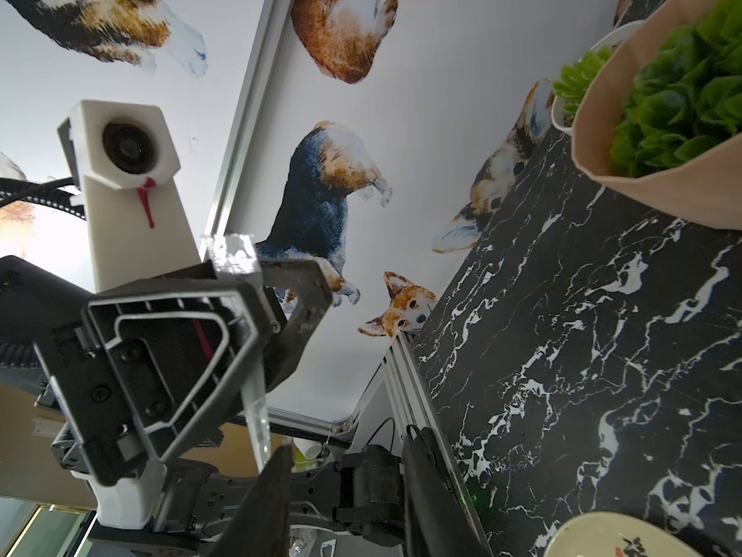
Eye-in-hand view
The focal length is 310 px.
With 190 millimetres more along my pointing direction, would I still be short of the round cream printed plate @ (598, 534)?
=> no
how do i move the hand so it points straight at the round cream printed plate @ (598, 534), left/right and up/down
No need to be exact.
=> right: 197 millimetres, down: 189 millimetres
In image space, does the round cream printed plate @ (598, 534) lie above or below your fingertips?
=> below
